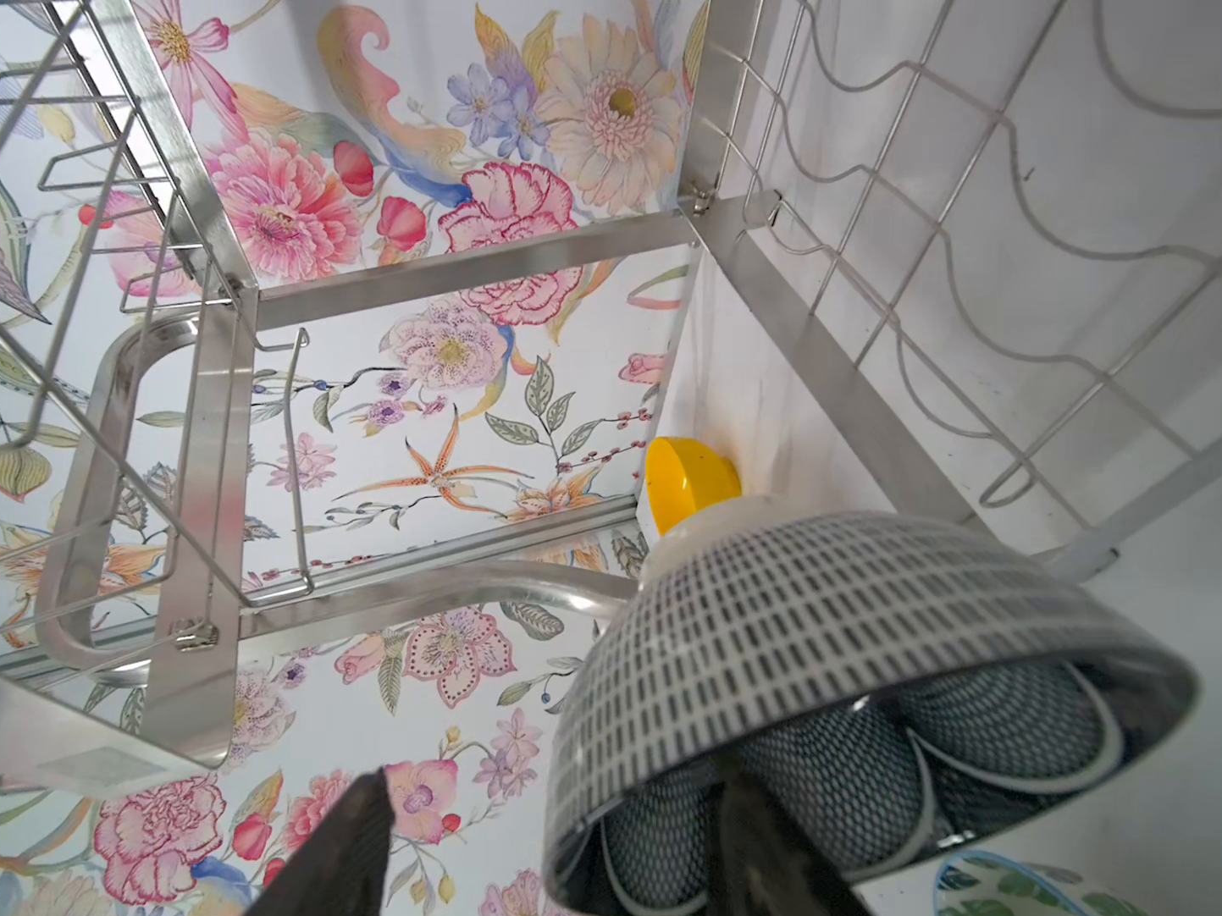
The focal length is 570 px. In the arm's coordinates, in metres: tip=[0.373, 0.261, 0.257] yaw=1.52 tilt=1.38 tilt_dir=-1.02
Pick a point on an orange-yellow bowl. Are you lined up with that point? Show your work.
Orange-yellow bowl: pixel (691, 477)
Spot straight below the gripper: (548, 804)
Gap right in the picture ~ -0.198 m (as if seen from straight overhead; perspective puts the point's pixel right of the landing spot)
Gap up in the picture ~ -0.302 m (as if seen from straight overhead; perspective puts the point's pixel above the landing spot)
Picture right, in the arm's axes = (cos(yaw), sin(yaw)) = (cos(1.52), sin(1.52)) = (0.051, 0.999)
Picture up, in the arm's axes = (-sin(yaw), cos(yaw)) = (-0.999, 0.051)
Move = gap right * picture right + gap up * picture up = -0.198 * (0.051, 0.999) + (-0.302) * (-0.999, 0.051) = (0.292, -0.213) m
Target = tip + move = (0.373, 0.261) + (0.292, -0.213) = (0.665, 0.048) m
Length of the move = sqrt(0.292**2 + (-0.213)**2) = 0.361 m
Lined up (within 0.02 m)? 0.361 >= 0.02, so no
